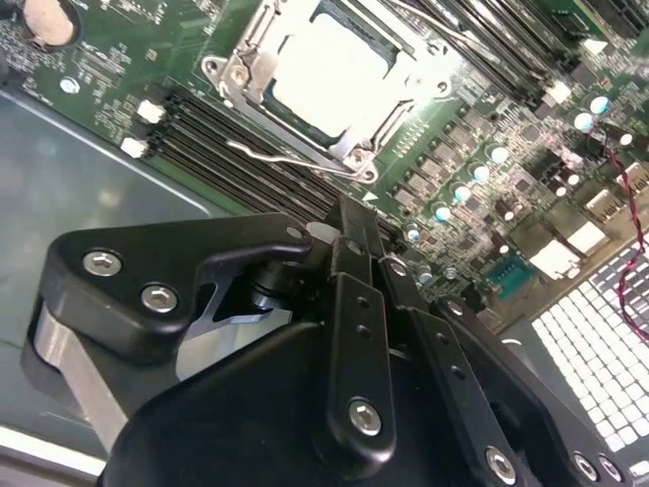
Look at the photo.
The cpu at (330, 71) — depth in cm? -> Looks like 18.4 centimetres.
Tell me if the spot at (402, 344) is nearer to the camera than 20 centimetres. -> yes
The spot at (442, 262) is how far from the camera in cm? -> That's 25.0 centimetres.
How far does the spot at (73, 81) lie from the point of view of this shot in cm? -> 19.3 centimetres from the camera.
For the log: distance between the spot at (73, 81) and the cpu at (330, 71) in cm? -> Best guess: 12.5 centimetres.
